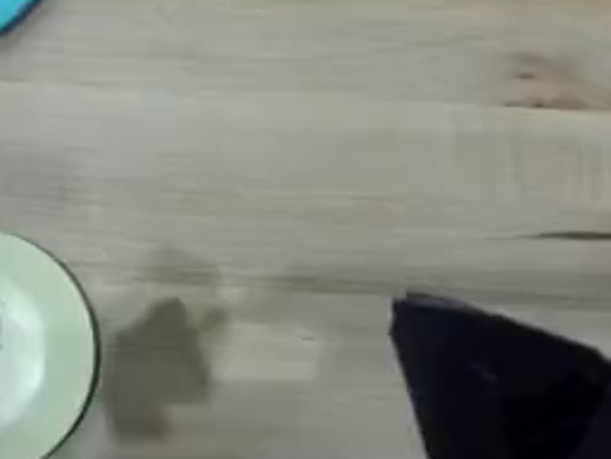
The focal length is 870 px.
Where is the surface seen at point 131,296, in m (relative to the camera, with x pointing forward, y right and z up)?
(0.393, -0.080, -0.031)

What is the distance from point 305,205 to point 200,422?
0.110 m

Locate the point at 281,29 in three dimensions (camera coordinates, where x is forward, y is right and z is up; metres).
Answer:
(0.413, -0.012, 0.094)

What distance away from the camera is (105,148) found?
0.399 metres

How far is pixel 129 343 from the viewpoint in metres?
0.390

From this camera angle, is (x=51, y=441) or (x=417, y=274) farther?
(x=417, y=274)

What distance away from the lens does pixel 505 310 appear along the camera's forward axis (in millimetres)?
408

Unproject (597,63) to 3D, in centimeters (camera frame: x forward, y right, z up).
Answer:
(42.5, 13.3, 7.6)

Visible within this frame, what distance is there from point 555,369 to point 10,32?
12.83 inches

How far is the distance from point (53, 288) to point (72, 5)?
0.135 meters

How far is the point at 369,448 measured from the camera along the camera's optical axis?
0.395 metres

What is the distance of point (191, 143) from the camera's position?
1.322ft

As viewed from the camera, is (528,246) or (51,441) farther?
(528,246)

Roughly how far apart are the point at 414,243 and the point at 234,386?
0.345ft

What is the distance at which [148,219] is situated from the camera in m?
0.397

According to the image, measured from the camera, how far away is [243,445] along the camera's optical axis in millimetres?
390

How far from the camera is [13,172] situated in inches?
15.49

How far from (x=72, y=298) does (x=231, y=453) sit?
0.331ft

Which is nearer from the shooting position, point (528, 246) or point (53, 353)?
point (53, 353)

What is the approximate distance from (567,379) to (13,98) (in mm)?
315

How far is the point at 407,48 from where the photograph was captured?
418mm
